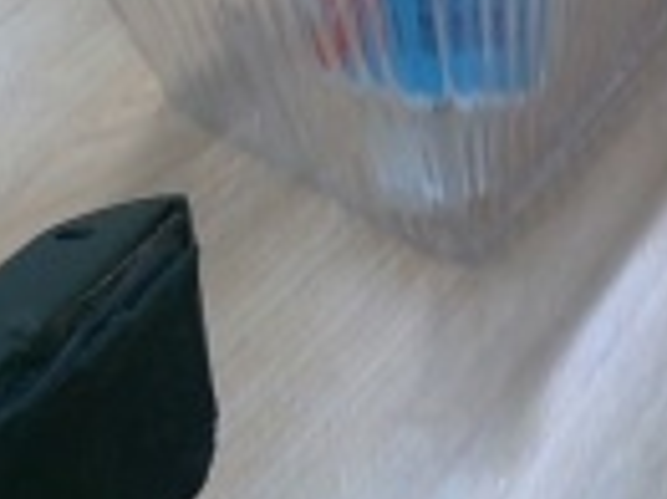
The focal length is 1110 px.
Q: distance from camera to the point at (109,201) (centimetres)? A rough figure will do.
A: 23 centimetres
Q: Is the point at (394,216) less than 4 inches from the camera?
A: No
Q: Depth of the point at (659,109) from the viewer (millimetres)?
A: 221 millimetres
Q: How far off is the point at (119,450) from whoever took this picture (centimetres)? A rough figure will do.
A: 9 centimetres
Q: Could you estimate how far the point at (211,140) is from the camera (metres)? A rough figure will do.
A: 0.24 metres
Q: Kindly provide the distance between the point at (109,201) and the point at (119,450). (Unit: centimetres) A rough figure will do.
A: 15 centimetres
